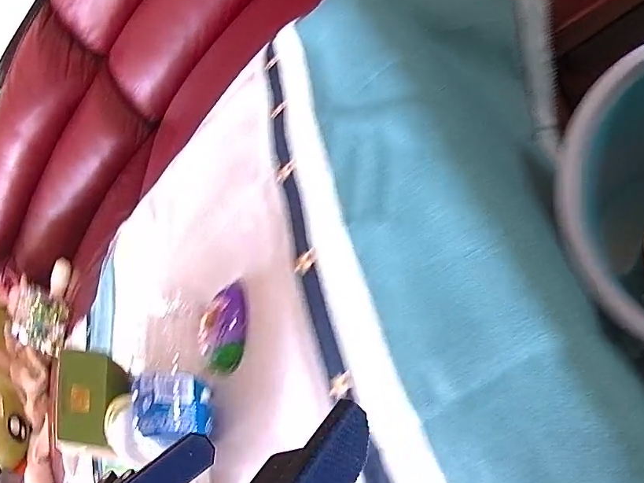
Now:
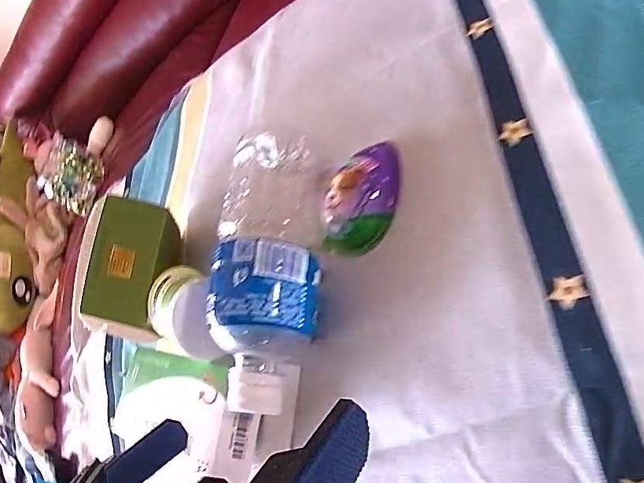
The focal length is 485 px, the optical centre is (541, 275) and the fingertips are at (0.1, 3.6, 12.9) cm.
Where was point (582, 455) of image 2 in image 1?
out of view
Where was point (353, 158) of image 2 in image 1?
[213, 300]
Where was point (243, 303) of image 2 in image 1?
[152, 421]
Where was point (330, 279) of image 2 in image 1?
[216, 394]
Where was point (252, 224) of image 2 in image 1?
[151, 364]
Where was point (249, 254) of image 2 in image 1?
[150, 385]
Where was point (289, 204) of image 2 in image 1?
[177, 343]
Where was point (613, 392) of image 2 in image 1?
[374, 460]
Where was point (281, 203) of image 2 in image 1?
[169, 344]
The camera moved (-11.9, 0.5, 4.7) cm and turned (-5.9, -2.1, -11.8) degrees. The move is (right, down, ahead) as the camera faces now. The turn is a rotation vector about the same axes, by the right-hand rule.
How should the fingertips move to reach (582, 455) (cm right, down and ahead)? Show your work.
Match in image 1: out of view, so can't triangulate
Estimated depth ≈ 18.4 cm
Right of the camera ≈ 1.6 cm
Down from the camera ≈ 7.2 cm
From the fingertips = (right, down, depth) - fingertips = (1.6, 7.2, 18.4) - (0.1, 3.6, 12.9) = (1.5, 3.6, 5.5) cm
Would closing now pinch that exact spot? no
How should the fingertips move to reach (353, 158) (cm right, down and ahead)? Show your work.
Match in image 1: (213, 300)
Lens distortion: too large to triangulate
Estimated depth ≈ 25.7 cm
Right of the camera ≈ -10.8 cm
Down from the camera ≈ -6.7 cm
From the fingertips = (right, down, depth) - fingertips = (-10.8, -6.7, 25.7) - (0.1, 3.6, 12.9) = (-10.9, -10.3, 12.8) cm
Would closing now pinch that exact spot? no
